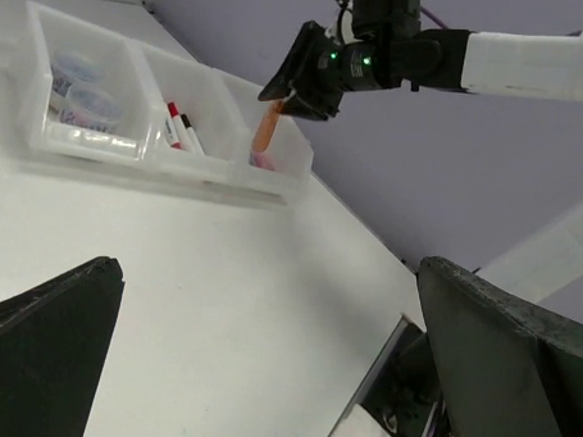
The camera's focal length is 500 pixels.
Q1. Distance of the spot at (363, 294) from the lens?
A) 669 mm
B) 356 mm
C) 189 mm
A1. A) 669 mm

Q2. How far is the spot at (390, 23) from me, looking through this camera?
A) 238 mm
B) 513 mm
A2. B) 513 mm

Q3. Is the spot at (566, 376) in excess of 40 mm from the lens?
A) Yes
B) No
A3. A) Yes

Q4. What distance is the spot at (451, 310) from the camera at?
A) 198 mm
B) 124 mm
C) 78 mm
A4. B) 124 mm

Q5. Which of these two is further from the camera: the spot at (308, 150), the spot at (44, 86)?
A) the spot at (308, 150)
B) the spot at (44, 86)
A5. A) the spot at (308, 150)

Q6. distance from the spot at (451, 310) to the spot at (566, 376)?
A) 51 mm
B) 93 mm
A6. A) 51 mm

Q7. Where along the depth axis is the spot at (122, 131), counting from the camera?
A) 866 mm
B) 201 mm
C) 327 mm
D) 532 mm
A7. D) 532 mm

